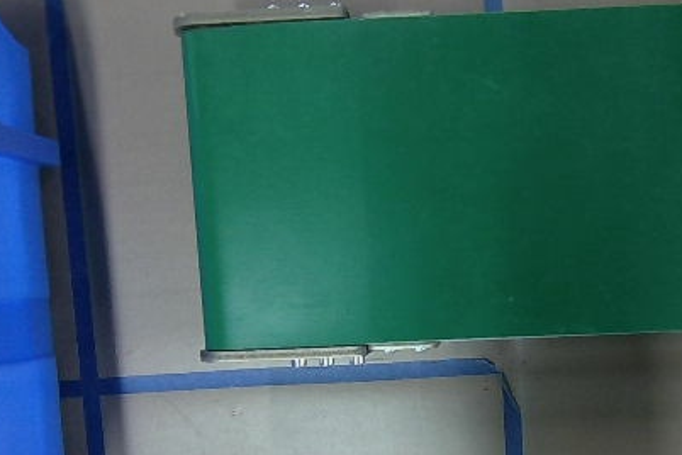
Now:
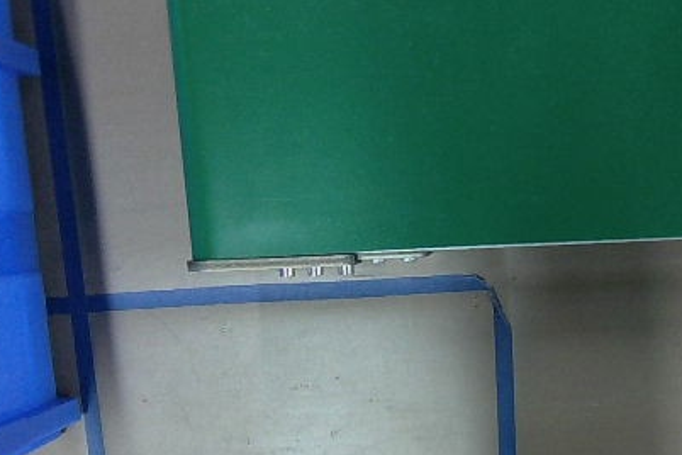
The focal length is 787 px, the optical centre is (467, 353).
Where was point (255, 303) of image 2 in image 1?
[266, 386]
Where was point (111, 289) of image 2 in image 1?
[123, 372]
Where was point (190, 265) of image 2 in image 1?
[204, 355]
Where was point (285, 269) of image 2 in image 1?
[297, 359]
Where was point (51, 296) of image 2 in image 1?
[64, 379]
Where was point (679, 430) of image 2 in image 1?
out of view
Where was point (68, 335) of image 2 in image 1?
[80, 417]
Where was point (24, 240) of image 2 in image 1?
[40, 325]
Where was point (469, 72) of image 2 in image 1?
[480, 169]
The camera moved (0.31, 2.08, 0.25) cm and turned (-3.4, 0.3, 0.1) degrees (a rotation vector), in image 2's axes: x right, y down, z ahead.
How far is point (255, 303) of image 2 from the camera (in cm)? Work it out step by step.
In image 1: (266, 386)
Lens distortion: small
With the camera's turn undone = (266, 386) rotated by (3.4, -0.3, -0.1) degrees = (262, 340)
Disparity in y = 340 − 303 = 37 px
Pixels from centre = 340 − 353 = -13 px
Depth = (focal length × move down − pixels from centre × move ahead) / disparity = (787 × 2.08 − (-13) × 0.25) / 37 = (1636.96 − (-3.25)) / 37 = 1640.21 / 37 = 44.3 cm
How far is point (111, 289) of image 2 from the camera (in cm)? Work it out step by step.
In image 1: (123, 372)
Lens distortion: small
With the camera's turn undone = (123, 372) rotated by (3.4, -0.3, -0.1) degrees = (118, 326)
Disparity in y = 326 − 289 = 37 px
Pixels from centre = 326 − 353 = -27 px
Depth = (focal length × move down − pixels from centre × move ahead) / disparity = (787 × 2.08 − (-27) × 0.25) / 37 = (1636.96 − (-6.75)) / 37 = 1643.71 / 37 = 44.4 cm
